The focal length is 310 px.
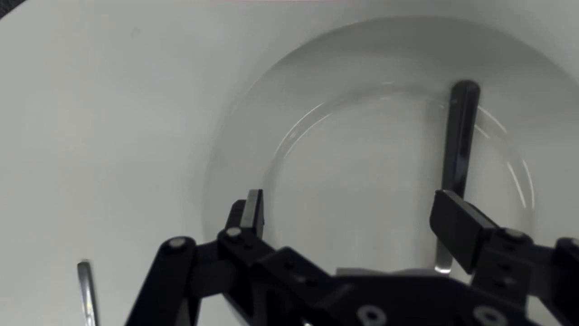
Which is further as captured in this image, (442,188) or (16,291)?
(16,291)

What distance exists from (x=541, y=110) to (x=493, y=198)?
0.196 feet

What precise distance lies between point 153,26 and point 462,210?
0.239 meters

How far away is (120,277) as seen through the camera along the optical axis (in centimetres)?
26.7

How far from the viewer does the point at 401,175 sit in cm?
21.2

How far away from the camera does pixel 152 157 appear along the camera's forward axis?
24.9 centimetres

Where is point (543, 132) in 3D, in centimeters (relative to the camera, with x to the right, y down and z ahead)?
(15.7, -1.8, 18.8)

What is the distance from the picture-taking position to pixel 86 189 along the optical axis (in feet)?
0.860

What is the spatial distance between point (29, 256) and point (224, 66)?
0.817 ft

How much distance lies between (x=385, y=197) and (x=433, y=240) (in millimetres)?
44

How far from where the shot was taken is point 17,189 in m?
0.274

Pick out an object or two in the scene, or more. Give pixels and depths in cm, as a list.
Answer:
- dark handle (462,131): 18.9 cm
- white plate (362,154): 21.5 cm

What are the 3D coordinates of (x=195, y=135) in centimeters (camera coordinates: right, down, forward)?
(-7.0, -2.1, 24.0)

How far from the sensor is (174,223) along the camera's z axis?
0.252 m

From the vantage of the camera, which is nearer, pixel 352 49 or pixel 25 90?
pixel 352 49

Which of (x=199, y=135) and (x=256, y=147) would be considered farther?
(x=199, y=135)

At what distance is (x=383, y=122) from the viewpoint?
20.9 cm

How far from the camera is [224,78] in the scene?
0.231m
